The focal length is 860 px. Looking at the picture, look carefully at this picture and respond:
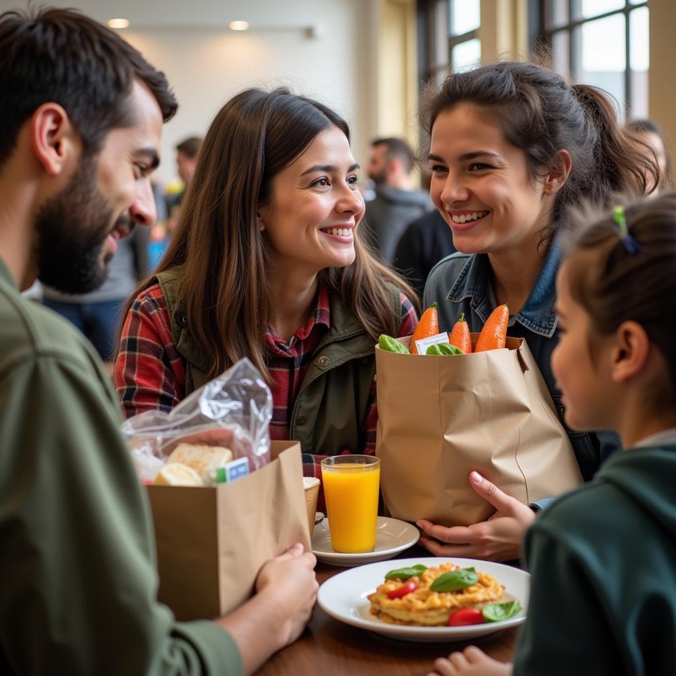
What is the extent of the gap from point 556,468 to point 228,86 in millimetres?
9115

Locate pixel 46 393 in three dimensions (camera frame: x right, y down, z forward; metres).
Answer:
(-0.28, 0.05, 0.82)

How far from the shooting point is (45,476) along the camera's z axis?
0.81 metres

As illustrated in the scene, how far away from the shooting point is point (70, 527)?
82 cm

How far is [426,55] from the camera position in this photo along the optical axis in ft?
28.1

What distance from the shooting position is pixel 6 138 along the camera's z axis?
38.6 inches

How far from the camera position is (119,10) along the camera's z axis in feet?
30.5

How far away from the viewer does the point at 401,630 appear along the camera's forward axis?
40.8 inches

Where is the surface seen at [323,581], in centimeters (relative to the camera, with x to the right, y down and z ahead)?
(-2, 36, 126)

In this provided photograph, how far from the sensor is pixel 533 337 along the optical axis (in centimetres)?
167

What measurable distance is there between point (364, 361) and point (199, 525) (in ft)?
2.70

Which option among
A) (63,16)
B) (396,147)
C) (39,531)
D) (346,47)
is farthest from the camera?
(346,47)

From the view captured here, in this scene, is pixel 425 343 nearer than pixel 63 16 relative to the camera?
No

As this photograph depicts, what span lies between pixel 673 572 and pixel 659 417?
0.56ft

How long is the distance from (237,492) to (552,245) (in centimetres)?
98

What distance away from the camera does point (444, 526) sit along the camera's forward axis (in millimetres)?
1362

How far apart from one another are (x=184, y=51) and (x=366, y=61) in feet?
6.74

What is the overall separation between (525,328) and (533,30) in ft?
16.0

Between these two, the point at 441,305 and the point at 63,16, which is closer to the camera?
the point at 63,16

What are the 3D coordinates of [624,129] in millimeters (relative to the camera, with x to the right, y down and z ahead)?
(624, -456, 1878)

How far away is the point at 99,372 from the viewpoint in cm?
92

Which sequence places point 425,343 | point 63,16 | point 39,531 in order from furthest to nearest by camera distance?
point 425,343 > point 63,16 > point 39,531

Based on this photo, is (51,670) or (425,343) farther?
(425,343)
